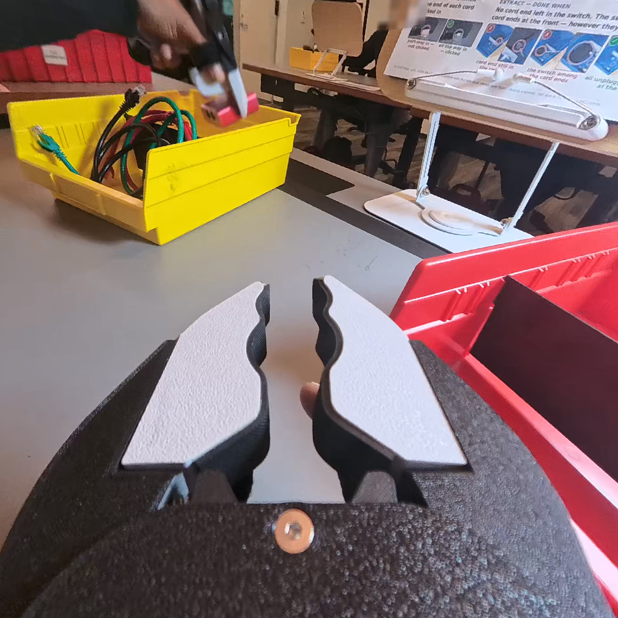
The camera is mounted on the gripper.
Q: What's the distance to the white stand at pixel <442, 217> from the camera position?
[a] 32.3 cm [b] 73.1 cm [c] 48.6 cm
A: c
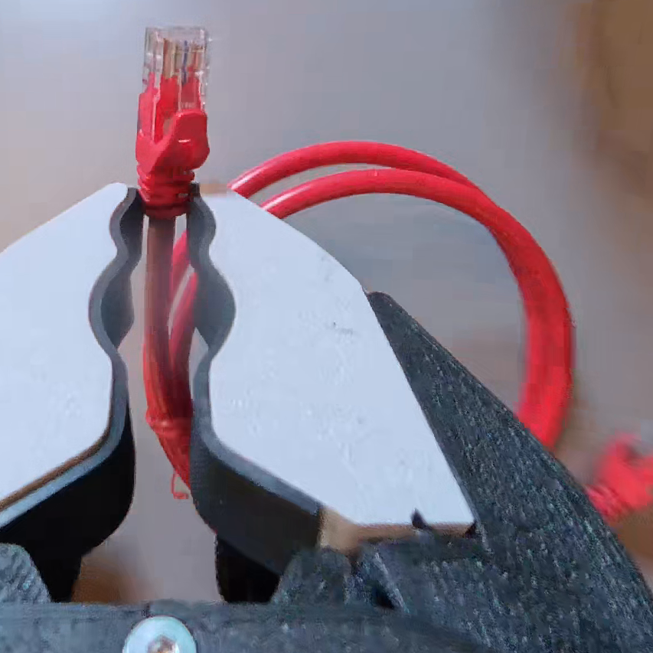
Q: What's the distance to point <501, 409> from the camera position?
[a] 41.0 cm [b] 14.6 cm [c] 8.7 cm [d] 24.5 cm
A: c
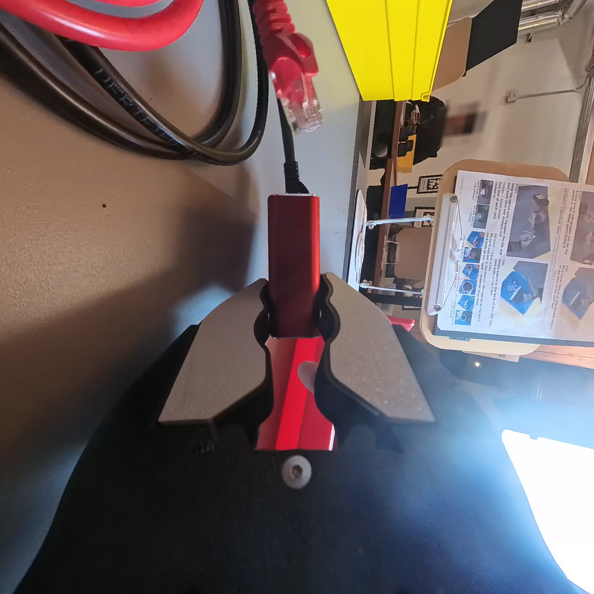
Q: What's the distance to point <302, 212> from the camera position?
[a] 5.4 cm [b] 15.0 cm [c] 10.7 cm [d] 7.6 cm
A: c
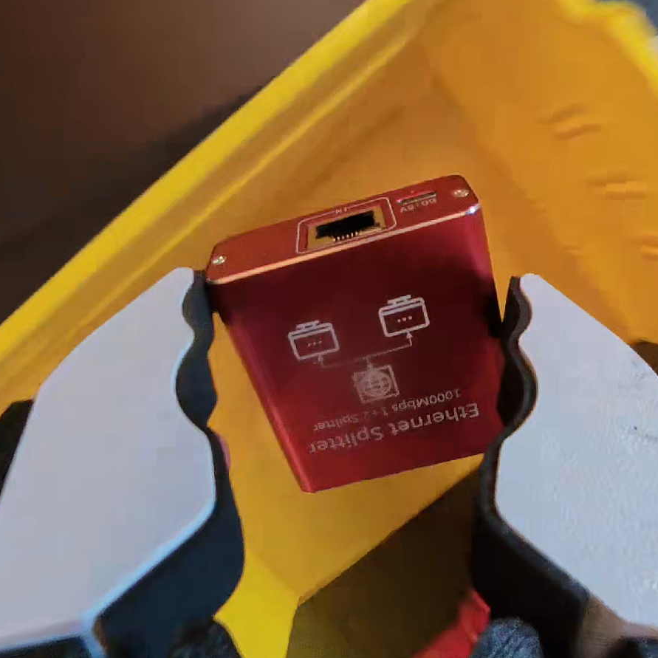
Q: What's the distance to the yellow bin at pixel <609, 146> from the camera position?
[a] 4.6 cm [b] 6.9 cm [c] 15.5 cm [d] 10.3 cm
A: c
